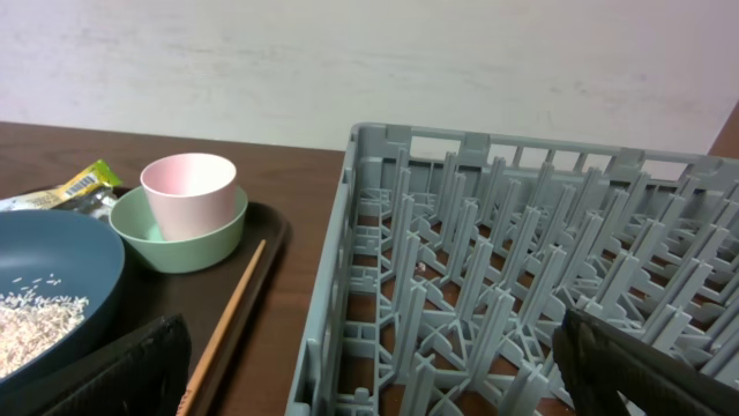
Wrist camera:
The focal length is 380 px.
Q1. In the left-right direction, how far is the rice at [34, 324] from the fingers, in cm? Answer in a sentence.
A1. The lateral move that lines the hand up with the rice at [34, 324] is 24.1 centimetres left.

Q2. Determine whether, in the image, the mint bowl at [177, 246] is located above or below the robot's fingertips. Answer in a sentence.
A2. The mint bowl at [177, 246] appears above the robot's fingertips in the image.

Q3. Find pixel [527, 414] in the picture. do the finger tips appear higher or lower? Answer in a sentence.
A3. In the picture, the finger tips appear higher than pixel [527, 414].

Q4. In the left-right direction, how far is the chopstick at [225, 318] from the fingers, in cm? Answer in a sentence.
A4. The lateral move that lines the hand up with the chopstick at [225, 318] is 11.0 centimetres left.

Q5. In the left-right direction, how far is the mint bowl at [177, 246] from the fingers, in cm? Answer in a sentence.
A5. The lateral move that lines the hand up with the mint bowl at [177, 246] is 15.8 centimetres left.

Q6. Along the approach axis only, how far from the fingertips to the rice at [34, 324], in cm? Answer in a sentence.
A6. The along-axis distance from the fingertips to the rice at [34, 324] works out to 13.5 centimetres.

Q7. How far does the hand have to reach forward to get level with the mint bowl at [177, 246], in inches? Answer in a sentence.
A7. In the gripper's forward direction, the gap from the tips to the mint bowl at [177, 246] measures 7.7 inches.

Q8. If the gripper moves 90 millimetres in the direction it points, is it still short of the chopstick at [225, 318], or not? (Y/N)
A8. Y

